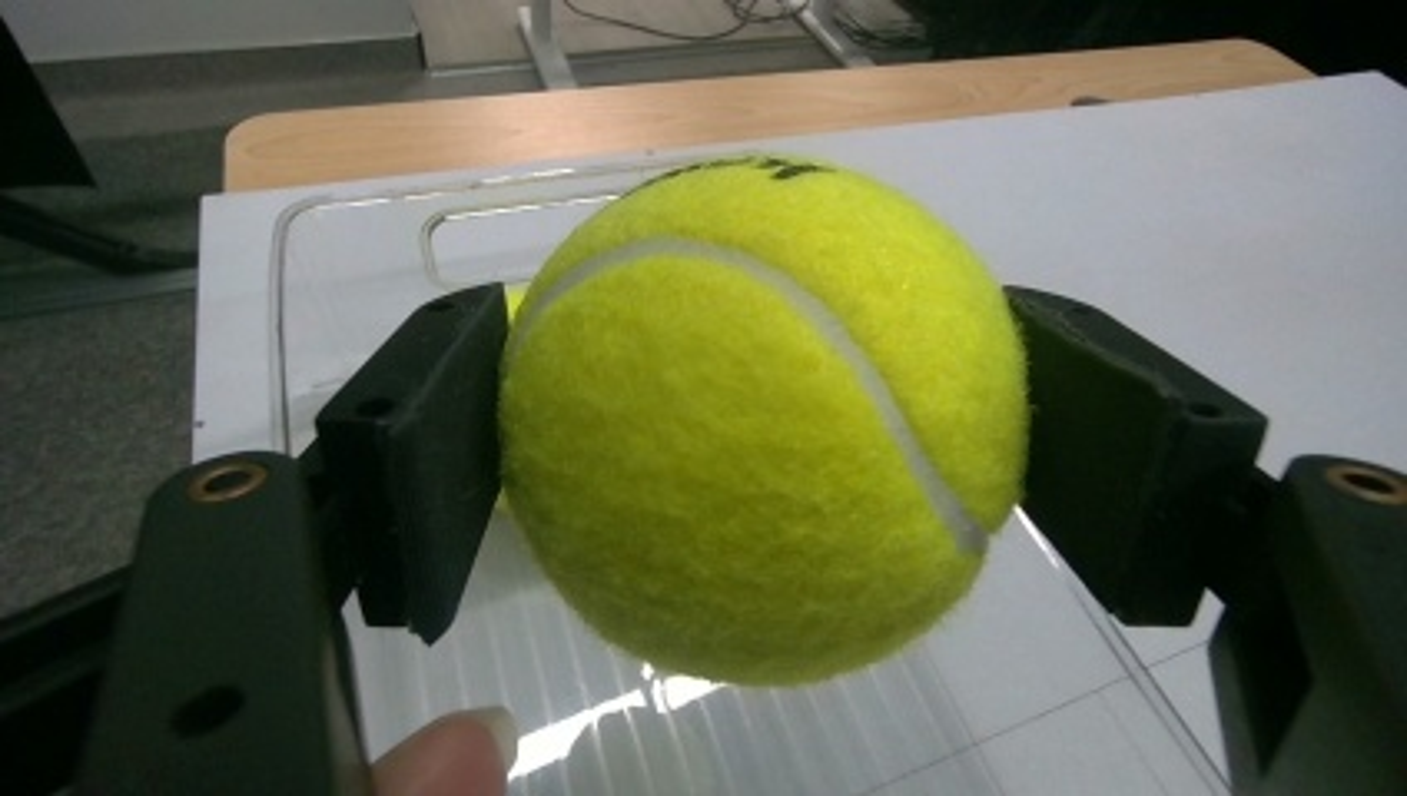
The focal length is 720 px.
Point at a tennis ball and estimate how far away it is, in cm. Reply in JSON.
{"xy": [764, 412], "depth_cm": 7.7}
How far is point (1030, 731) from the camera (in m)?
0.207
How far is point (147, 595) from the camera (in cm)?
5.9
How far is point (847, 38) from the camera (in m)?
1.926
